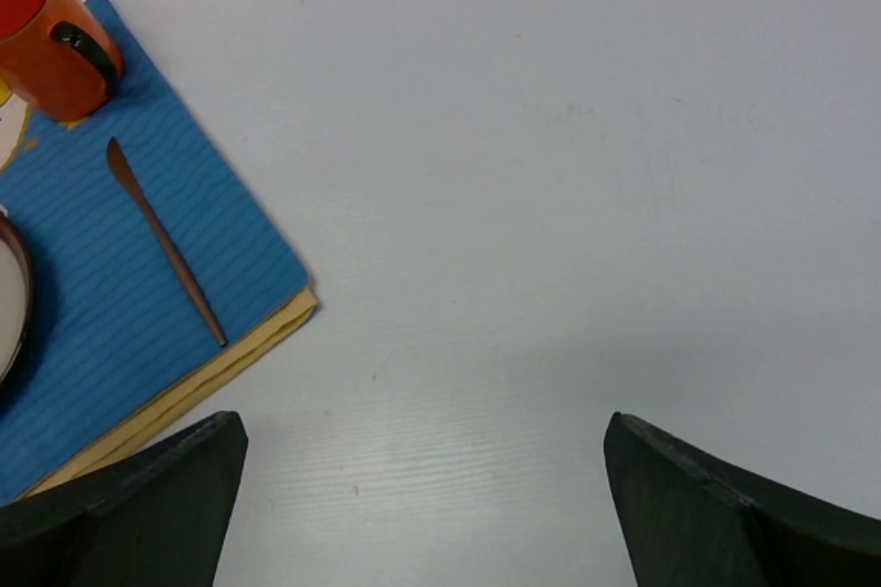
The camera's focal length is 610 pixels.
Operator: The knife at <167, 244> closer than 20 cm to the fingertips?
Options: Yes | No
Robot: No
